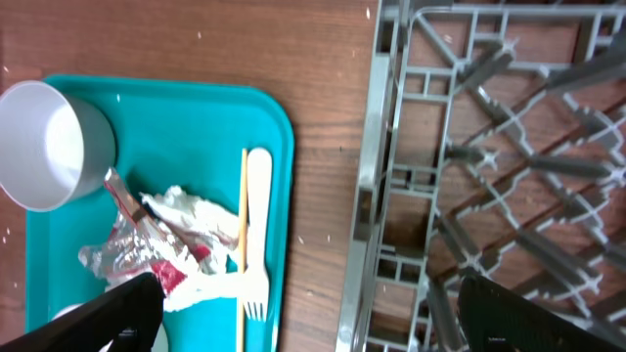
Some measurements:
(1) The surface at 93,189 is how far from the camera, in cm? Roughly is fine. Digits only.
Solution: 31
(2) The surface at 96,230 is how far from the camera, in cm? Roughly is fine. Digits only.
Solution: 34
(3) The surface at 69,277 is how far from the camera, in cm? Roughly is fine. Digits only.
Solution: 36
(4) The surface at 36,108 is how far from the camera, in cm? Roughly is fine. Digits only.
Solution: 32
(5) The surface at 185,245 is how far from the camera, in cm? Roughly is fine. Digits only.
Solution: 27
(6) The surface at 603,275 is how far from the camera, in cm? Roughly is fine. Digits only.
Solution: 22
